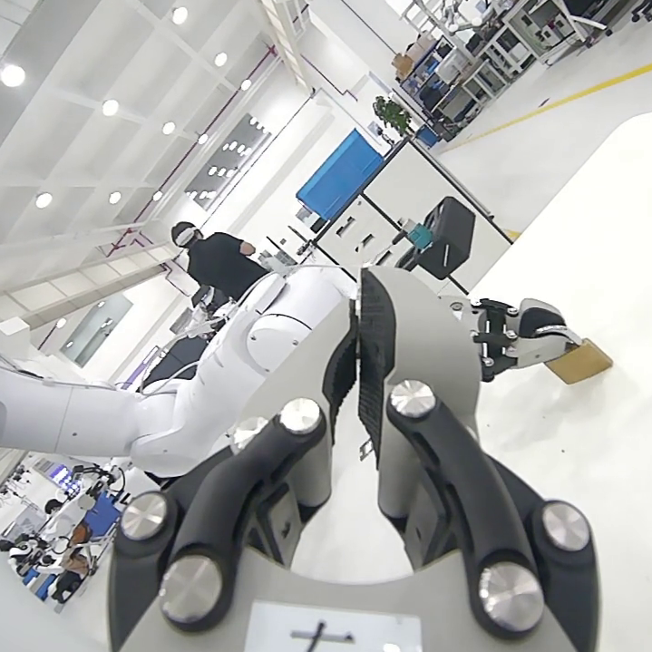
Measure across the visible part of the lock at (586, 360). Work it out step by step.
Physical size ≈ 4.3 cm
Edges: (560, 378), (602, 350)
Size in pixels = √((602 − 560)² + (378 − 350)²) = 50 px
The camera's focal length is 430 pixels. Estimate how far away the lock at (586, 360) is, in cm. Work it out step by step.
Distance = focal length × physical size / size in pixels = 430 × 4.3 / 50 = 37.0 cm
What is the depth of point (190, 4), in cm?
446.9
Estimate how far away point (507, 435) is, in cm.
41.1
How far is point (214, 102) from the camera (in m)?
6.082
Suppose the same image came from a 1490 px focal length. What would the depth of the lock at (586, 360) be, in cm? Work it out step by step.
Distance = focal length × physical size / size in pixels = 1490 × 4.3 / 50 = 128.1 cm
